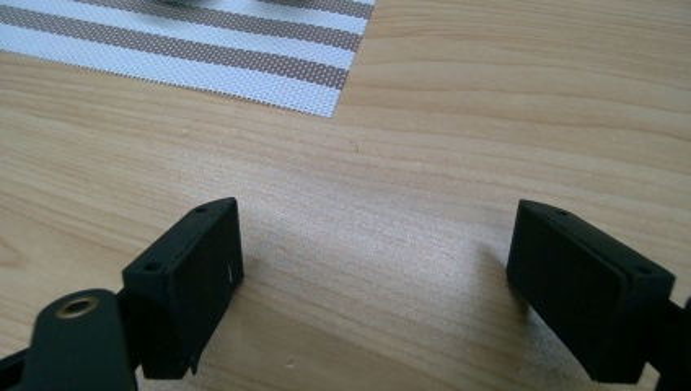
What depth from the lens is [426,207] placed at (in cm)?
11.4

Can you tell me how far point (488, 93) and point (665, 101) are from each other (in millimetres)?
68

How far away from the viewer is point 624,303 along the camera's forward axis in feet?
0.189

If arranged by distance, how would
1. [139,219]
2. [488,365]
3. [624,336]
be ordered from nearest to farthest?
[624,336] → [488,365] → [139,219]

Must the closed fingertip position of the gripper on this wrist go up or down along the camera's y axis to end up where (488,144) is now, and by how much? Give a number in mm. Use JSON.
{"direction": "up", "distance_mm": 25}

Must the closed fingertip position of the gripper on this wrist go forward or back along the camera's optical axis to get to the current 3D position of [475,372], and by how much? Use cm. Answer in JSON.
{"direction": "back", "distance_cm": 2.1}

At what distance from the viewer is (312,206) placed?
0.376 feet

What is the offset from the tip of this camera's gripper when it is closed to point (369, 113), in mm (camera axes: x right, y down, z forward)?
(0, -37, 21)

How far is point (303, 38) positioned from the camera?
15.3cm

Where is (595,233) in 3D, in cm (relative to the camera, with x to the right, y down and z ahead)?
(5.0, 0.8, 7.0)

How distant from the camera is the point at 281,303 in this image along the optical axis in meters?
0.100

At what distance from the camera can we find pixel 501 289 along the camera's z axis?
10.2cm

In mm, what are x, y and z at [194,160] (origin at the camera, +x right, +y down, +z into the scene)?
(-52, -12, 123)

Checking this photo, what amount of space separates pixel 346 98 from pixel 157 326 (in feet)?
0.336

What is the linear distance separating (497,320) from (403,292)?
27 millimetres

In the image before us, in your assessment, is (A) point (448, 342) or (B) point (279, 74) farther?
(B) point (279, 74)

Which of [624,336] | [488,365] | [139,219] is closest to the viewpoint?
[624,336]

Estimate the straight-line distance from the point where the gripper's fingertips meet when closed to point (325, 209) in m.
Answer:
0.015

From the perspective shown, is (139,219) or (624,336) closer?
(624,336)

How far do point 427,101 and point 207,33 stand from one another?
10.0 centimetres

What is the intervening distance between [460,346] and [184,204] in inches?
3.67

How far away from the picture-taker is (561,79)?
14.2 cm

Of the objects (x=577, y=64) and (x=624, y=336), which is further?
(x=577, y=64)

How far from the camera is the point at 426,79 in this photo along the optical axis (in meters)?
0.142

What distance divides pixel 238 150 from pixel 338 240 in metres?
0.049

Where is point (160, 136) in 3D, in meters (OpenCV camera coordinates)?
(-0.067, -0.021, 0.128)

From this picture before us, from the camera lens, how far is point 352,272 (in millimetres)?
104
